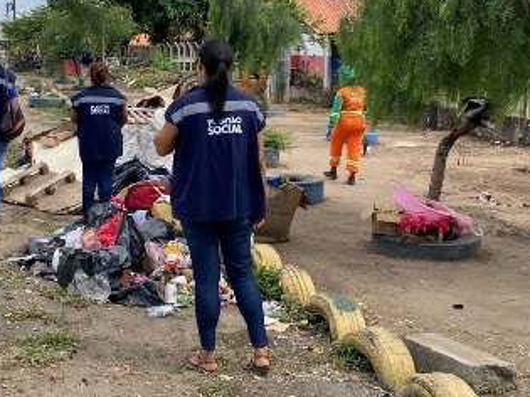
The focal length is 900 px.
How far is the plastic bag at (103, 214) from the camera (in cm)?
797.3
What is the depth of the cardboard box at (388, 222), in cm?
870.3
